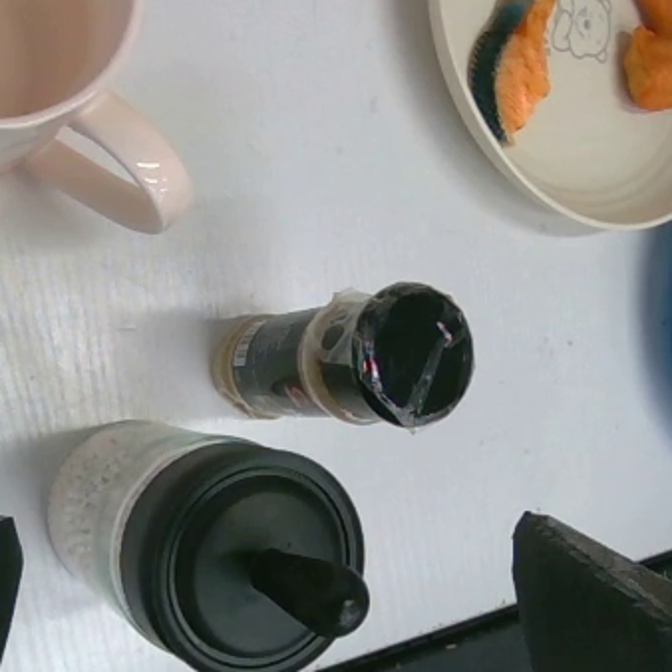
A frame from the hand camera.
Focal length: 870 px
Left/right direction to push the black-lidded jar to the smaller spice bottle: right.
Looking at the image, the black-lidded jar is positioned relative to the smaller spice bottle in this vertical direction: down.
